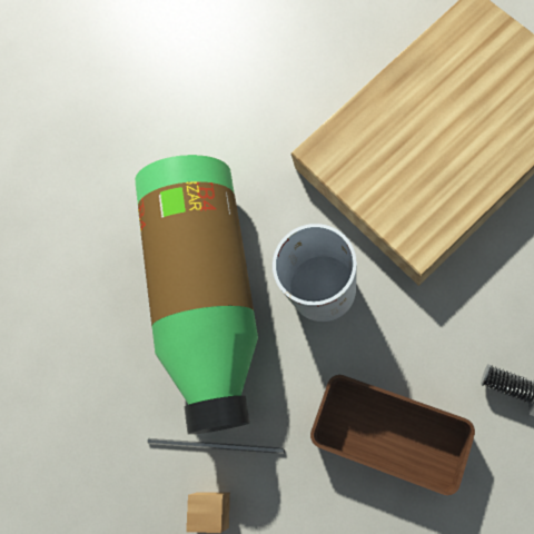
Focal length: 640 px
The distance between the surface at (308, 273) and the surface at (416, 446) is 0.105 metres.
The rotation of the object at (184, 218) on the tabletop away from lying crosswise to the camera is 81 degrees.
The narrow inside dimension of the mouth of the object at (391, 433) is 0.033 metres.
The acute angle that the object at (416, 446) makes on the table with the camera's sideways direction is 21 degrees.
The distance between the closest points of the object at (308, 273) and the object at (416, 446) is 0.030 metres.
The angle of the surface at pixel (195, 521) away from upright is 90 degrees.
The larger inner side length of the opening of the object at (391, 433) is 0.070 metres.
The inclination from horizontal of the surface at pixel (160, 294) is 34 degrees.
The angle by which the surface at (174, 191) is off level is 1 degree.
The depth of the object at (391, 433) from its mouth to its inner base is 0.018 metres.
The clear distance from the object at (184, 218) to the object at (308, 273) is 0.017 metres.
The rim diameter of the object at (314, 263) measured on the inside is 0.036 metres.
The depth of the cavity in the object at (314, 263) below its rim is 0.045 metres.
